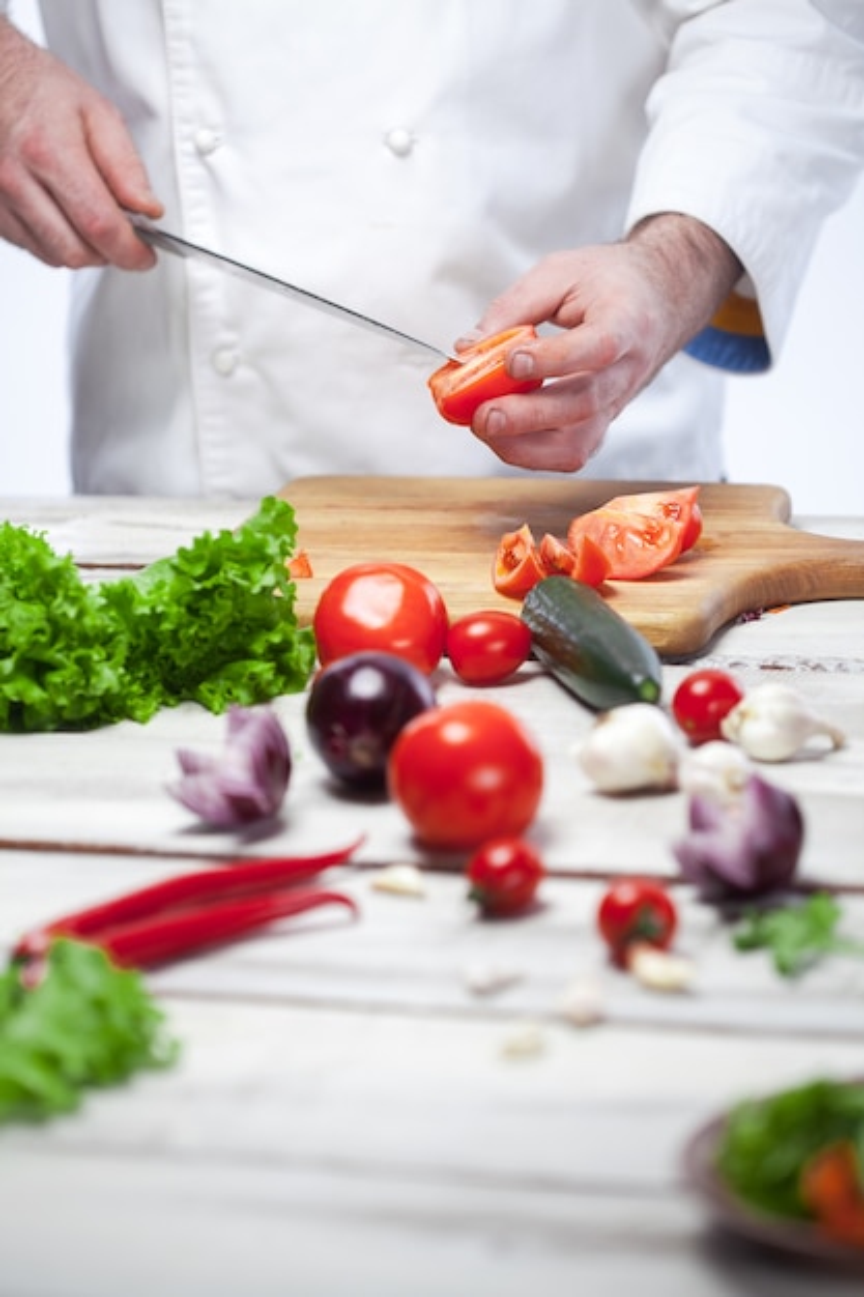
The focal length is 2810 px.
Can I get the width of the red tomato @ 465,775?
Roughly 0.06 m.
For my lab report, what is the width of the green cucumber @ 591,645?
0.04 m
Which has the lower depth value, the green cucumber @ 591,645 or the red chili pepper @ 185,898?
The red chili pepper, it seems.
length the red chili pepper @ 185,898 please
That's around 0.14 m.
